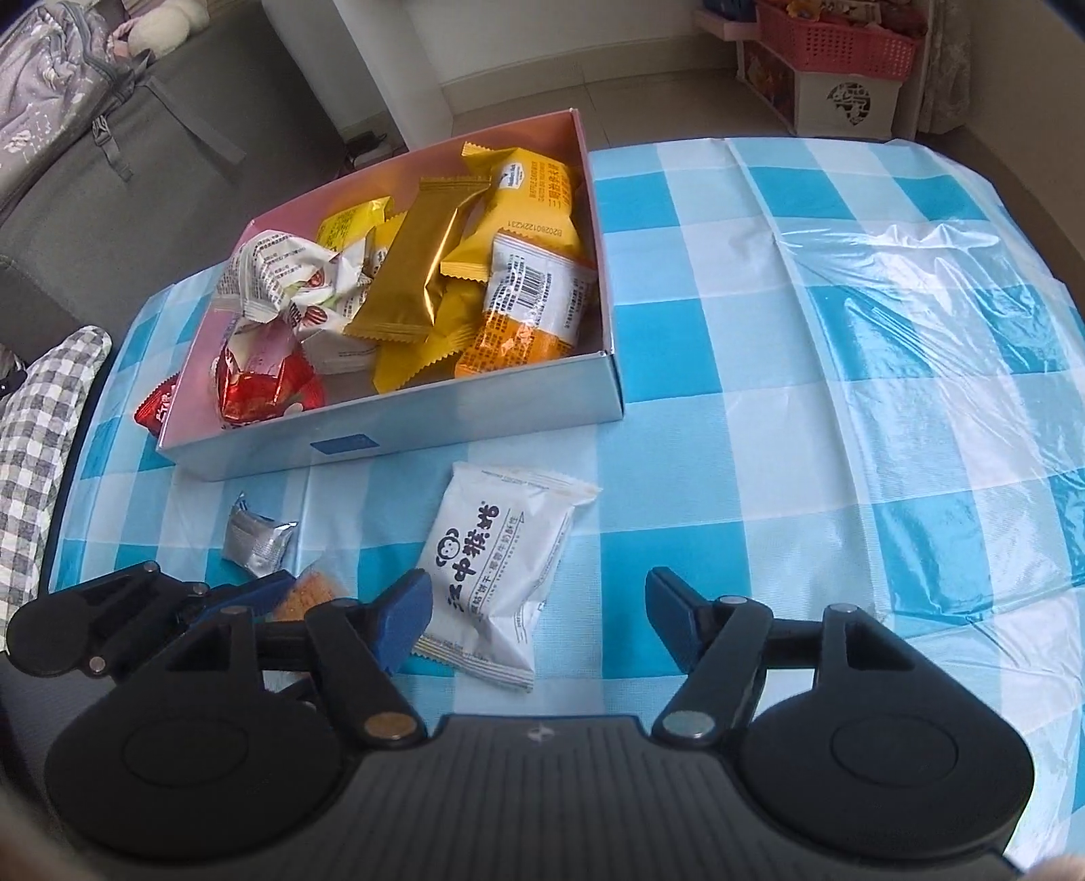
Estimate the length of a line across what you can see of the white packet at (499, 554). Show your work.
Real size ~ 8.2 cm
Edge pixels: (460, 669), (528, 470)
Size in the image = sqrt((528 - 460)**2 + (669 - 470)**2) = 210 px
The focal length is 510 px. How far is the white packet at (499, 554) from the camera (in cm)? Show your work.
Distance = focal length * real size / size in the image = 510 * 8.2 / 210 = 19.9 cm
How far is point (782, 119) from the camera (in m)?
0.756
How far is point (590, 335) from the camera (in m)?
0.223
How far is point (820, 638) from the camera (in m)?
0.075
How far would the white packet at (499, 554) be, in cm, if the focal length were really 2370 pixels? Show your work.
Distance = focal length * real size / size in the image = 2370 * 8.2 / 210 = 92.5 cm
